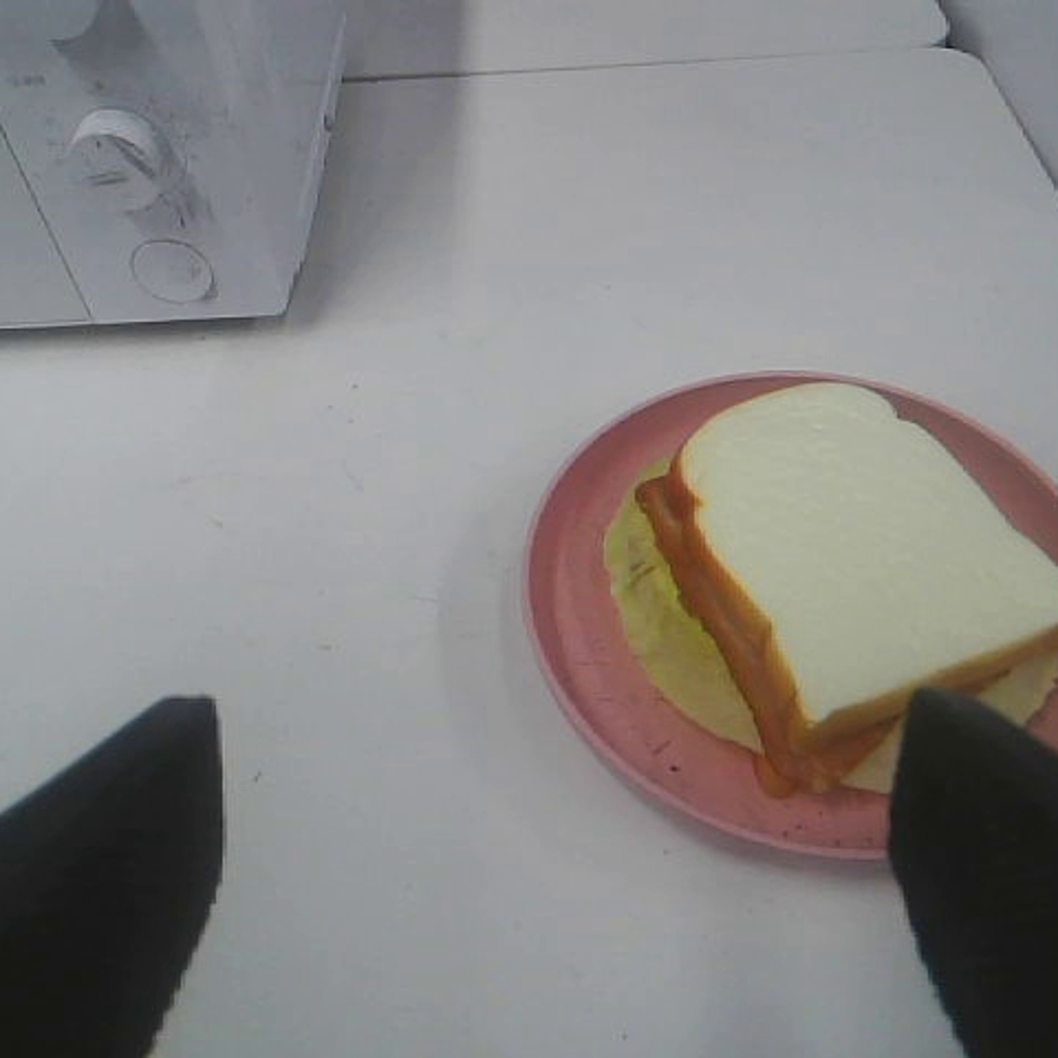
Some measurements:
Operator: Looking at this photo, what's the depth of the sandwich at (838,563), in centimetres? Reply in plain English.
Robot: The camera's distance to the sandwich at (838,563) comes out to 37.2 centimeters.
Operator: Would the round button at (173,270) make it through a 8 centimeters-wide passage? Answer yes or no.
Robot: yes
Operator: Need depth of the round button at (173,270) from the camera. Report lengths in centimetres. Reply in plain English.
Robot: The round button at (173,270) appears at a camera distance of 50.2 centimeters.
